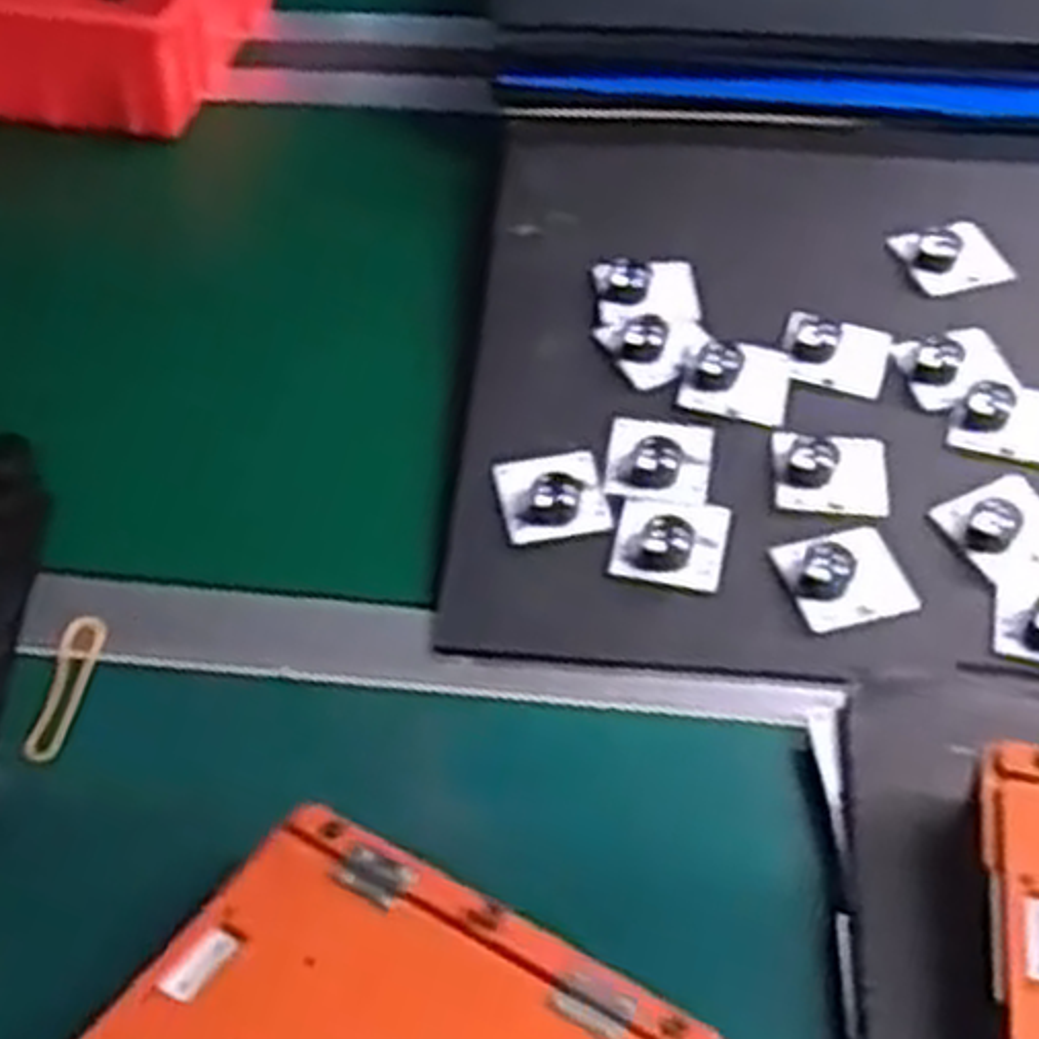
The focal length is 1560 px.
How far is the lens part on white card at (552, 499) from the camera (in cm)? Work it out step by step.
Edges: (499, 508), (602, 490)
Actual size ≈ 4.8 cm
Size in the image = √((602 − 499)² + (508 − 490)²) = 105 px
Distance from the camera = focal length × actual size ÷ size in the image = 1560 × 4.8 ÷ 105 = 71.3 cm
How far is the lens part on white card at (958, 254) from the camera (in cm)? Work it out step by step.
Edges: (886, 239), (1016, 279)
Actual size ≈ 7.0 cm
Size in the image = √((1016 − 886)² + (279 − 239)²) = 136 px
Distance from the camera = focal length × actual size ÷ size in the image = 1560 × 7.0 ÷ 136 = 80.3 cm
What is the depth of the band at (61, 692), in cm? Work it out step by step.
Edges: (91, 616), (38, 765)
Actual size ≈ 6.7 cm
Size in the image = √((91 − 38)² + (765 − 616)²) = 158 px
Distance from the camera = focal length × actual size ÷ size in the image = 1560 × 6.7 ÷ 158 = 66.2 cm
